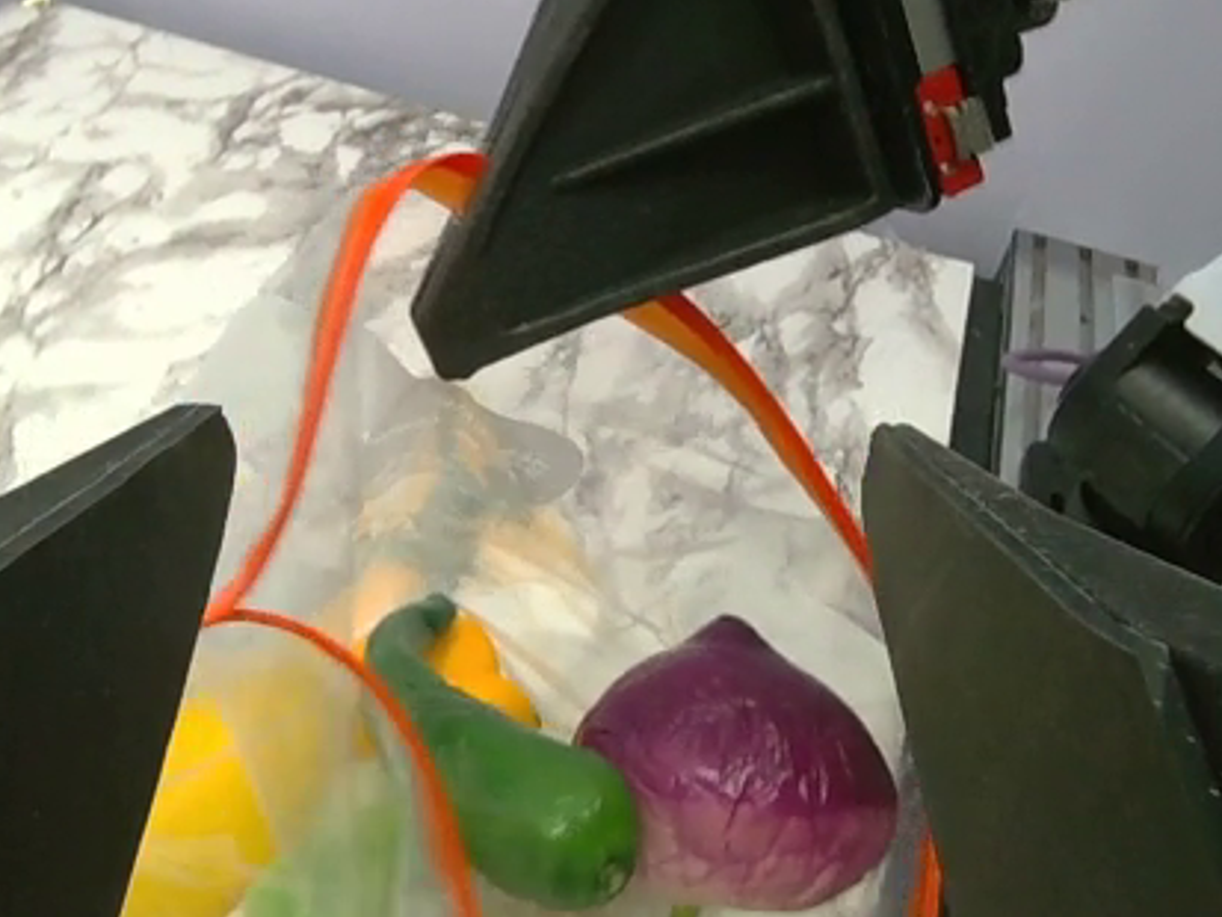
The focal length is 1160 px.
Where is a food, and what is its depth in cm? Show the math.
Position in the image: (750, 767)
Opposite edges: (666, 652), (815, 904)
Apparent size = sqrt((815 - 666)^2 + (904 - 652)^2) = 293 px
Physical size: about 6.0 cm
Depth = focal length * physical size / apparent size = 1160 * 6.0 / 293 = 23.8 cm
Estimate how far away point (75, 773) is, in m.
0.106
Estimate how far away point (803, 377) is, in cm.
62.3
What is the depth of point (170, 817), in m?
0.295
